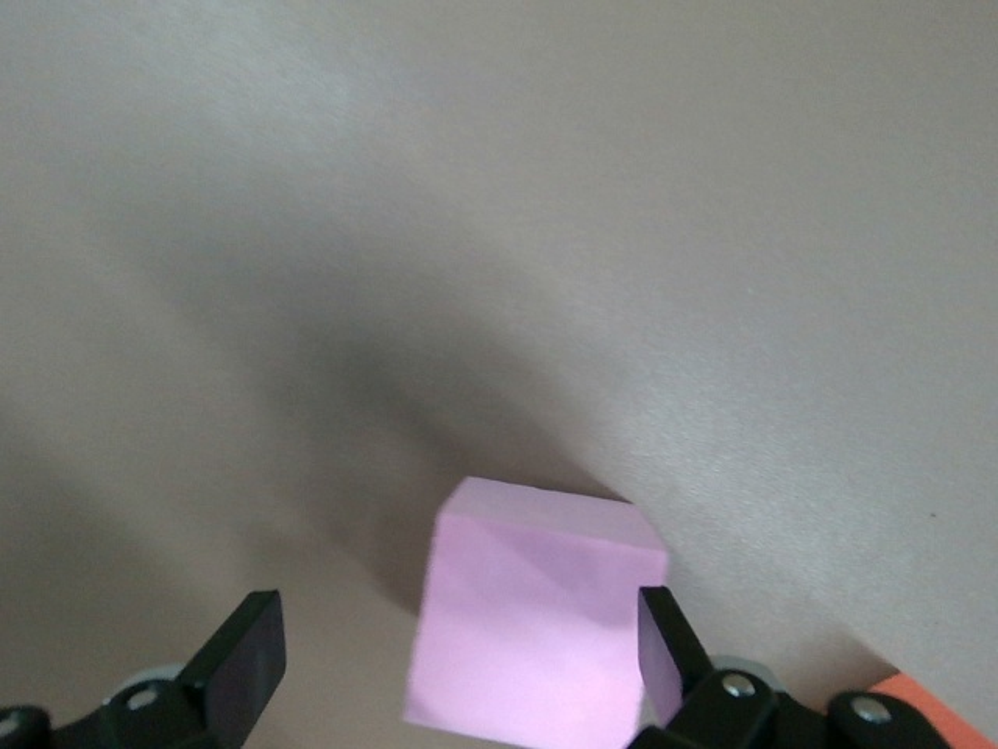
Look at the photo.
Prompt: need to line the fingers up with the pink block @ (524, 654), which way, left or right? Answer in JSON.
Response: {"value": "right"}

